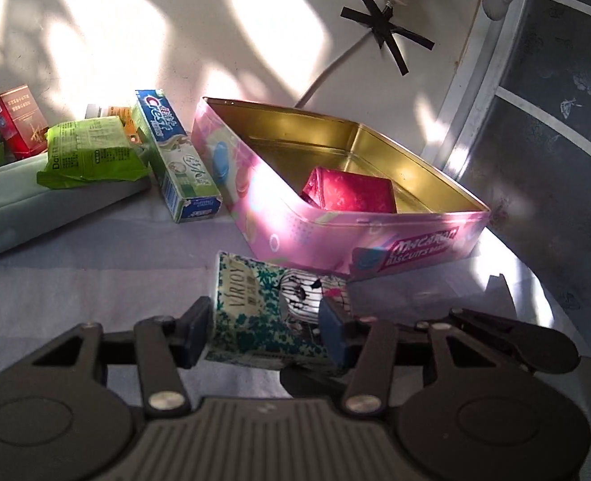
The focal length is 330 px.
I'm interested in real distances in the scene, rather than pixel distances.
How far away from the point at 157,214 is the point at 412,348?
0.831 feet

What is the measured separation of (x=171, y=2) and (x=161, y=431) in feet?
1.585

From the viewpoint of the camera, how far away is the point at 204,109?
0.383 meters

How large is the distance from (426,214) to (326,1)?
1.278ft

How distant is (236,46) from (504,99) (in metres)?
0.576

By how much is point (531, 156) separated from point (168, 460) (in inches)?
29.85

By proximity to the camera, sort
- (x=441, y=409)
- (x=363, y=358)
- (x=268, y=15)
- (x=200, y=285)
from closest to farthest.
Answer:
(x=441, y=409) → (x=363, y=358) → (x=200, y=285) → (x=268, y=15)

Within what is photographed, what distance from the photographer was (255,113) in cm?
47.8

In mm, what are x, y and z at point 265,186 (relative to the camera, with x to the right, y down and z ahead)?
(-24, -43, 260)

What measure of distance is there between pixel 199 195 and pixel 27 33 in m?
0.359

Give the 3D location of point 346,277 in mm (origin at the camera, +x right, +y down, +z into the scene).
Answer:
(44, 31, 281)

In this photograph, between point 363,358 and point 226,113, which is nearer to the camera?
point 363,358

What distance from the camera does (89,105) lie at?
1.117 feet

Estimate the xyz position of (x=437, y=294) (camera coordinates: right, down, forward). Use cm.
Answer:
(14.7, 5.6, 31.9)

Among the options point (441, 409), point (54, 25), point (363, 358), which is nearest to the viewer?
point (441, 409)

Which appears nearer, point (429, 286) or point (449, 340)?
point (449, 340)

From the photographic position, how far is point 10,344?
134 millimetres

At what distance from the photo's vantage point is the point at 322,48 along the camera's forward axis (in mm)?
487

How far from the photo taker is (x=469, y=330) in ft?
0.549

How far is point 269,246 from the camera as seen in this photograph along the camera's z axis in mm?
260

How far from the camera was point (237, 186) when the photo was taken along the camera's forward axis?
11.90 inches

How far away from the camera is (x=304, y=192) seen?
14.59 inches
